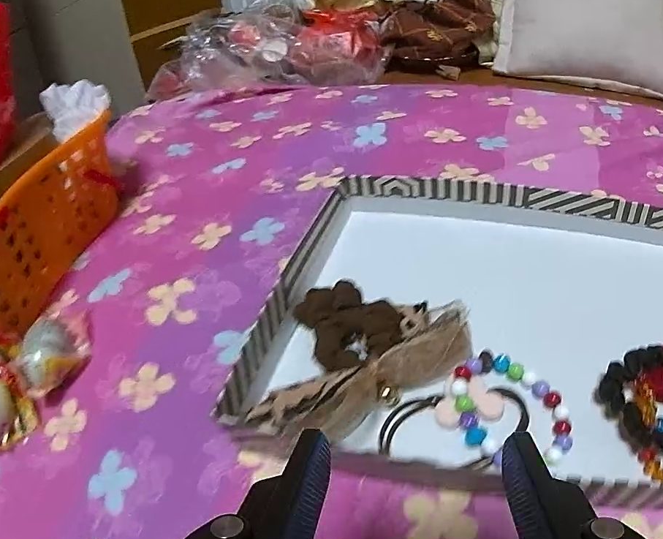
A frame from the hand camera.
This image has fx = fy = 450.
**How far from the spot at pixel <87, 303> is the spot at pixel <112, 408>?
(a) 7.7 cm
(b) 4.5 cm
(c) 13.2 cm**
c

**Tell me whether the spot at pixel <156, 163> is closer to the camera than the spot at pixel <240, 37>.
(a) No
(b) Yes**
b

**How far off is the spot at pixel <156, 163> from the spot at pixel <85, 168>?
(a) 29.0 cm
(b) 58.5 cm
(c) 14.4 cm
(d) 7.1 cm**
c

